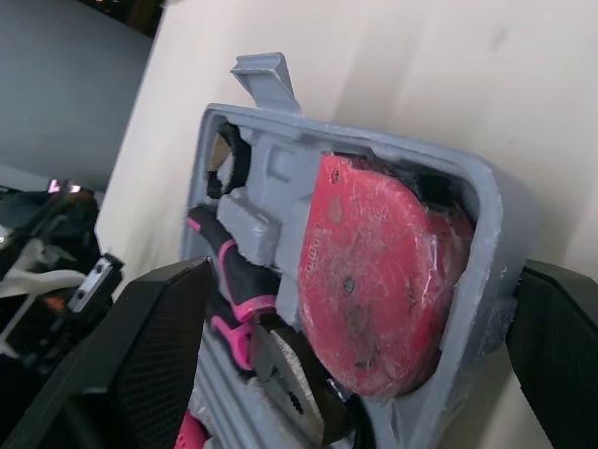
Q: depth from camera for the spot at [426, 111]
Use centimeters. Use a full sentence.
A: The z-distance from the camera to the spot at [426, 111] is 12.9 cm.
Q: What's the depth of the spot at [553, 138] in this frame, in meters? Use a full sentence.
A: The z-distance from the camera to the spot at [553, 138] is 0.094 m.
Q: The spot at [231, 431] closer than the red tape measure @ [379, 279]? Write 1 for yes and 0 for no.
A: 0
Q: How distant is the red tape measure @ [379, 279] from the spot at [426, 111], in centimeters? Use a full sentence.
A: The estimated distance from the red tape measure @ [379, 279] to the spot at [426, 111] is 6.4 cm.
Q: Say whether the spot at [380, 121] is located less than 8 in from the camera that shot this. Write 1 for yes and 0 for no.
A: 1
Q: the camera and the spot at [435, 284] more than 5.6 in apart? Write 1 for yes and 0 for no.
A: 0
